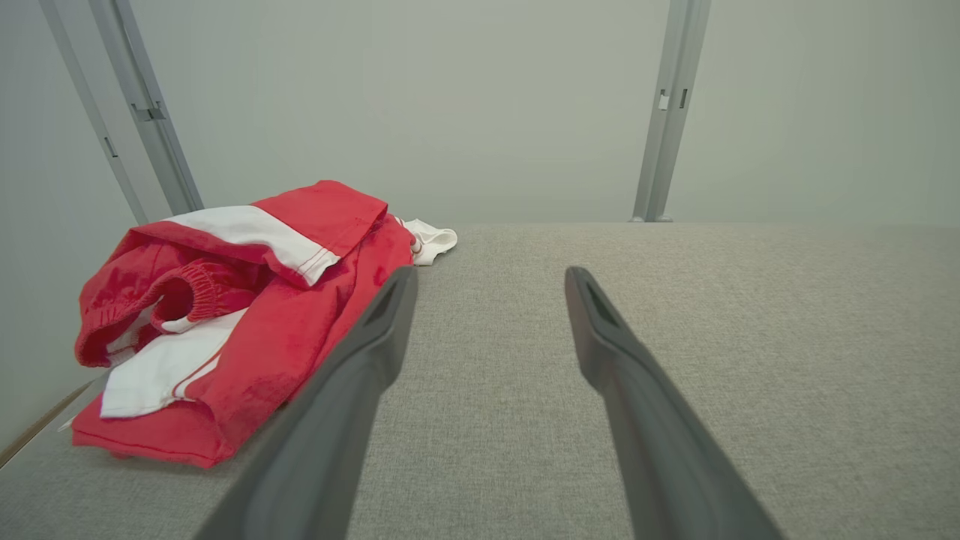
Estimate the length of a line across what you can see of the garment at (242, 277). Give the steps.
Real size ≈ 28.4 cm
Endpoints: (94, 445), (328, 181)
Size in the image = √((328 − 94)² + (445 − 181)²) = 353 px
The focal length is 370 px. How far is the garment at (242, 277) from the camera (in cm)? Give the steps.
Distance = focal length × real size / size in the image = 370 × 28.4 / 353 = 29.8 cm
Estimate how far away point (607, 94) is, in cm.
69.9
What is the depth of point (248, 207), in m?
0.30
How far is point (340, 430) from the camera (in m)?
0.06
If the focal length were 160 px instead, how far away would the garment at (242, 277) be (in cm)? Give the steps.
Distance = focal length × real size / size in the image = 160 × 28.4 / 353 = 12.9 cm
